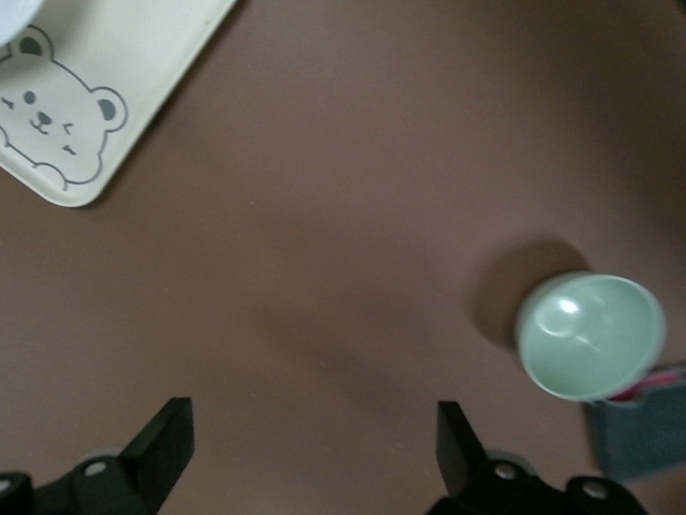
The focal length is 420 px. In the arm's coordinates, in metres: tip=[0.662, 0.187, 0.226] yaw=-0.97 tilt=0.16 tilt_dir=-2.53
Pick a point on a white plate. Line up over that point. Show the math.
White plate: at (87, 75)
Going straight down, the gripper lands at: (330, 256)
Offset right in the image ≈ -0.195 m
Offset up in the image ≈ 0.158 m
Image right, in the arm's axes = (cos(yaw), sin(yaw)) = (cos(-0.97), sin(-0.97)) = (0.565, -0.825)
Image up, in the arm's axes = (-sin(yaw), cos(yaw)) = (0.825, 0.565)
Move = offset right * image right + offset up * image up = -0.195 * (0.565, -0.825) + 0.158 * (0.825, 0.565) = (0.020, 0.250) m
Target = tip + move = (0.662, 0.187) + (0.020, 0.250) = (0.682, 0.437) m
Distance to move = sqrt(0.020^2 + 0.250^2) = 0.251 m
Lined up to begin with (within 0.02 m)? 0.251 >= 0.02, so no
